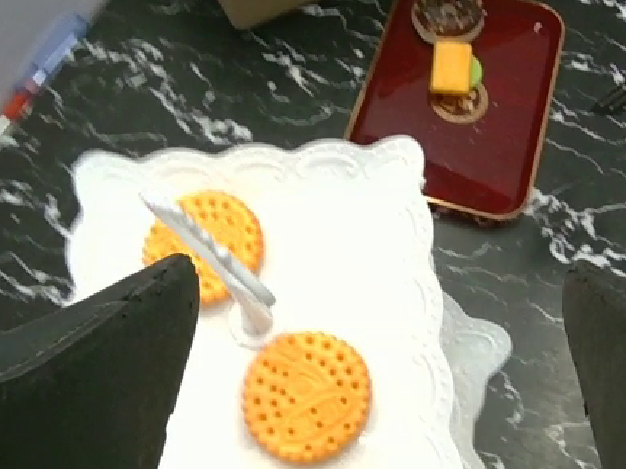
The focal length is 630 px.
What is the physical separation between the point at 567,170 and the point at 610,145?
0.171ft

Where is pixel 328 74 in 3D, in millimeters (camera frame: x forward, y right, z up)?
(596, 17, 153)

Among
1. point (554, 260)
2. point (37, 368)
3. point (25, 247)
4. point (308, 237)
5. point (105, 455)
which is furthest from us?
point (25, 247)

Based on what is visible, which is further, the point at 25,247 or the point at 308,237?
the point at 25,247

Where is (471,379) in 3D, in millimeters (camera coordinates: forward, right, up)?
(487, 125, -113)

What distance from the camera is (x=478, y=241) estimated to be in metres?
0.530

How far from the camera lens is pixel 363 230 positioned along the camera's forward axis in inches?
10.38

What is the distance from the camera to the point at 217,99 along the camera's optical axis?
1.950 feet

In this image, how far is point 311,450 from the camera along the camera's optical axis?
23.1 cm

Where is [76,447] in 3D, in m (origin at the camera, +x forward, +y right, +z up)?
(0.099, -0.034, -0.031)

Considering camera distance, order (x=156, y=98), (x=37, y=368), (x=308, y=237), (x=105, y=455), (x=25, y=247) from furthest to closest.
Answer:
(x=156, y=98) > (x=25, y=247) > (x=308, y=237) > (x=105, y=455) > (x=37, y=368)

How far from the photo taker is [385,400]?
0.242 meters

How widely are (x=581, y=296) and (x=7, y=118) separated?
1.934 feet

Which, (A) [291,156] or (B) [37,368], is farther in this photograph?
(A) [291,156]

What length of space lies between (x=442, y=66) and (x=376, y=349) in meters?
0.390

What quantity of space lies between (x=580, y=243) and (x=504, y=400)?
5.96 inches

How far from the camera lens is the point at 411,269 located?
0.257 m

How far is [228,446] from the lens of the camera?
0.779ft

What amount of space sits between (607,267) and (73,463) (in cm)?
50.5

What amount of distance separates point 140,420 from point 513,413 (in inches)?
16.43

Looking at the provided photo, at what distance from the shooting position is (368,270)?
0.845ft

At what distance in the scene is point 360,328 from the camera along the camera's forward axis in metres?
0.251

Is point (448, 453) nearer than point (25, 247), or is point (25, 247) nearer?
point (448, 453)
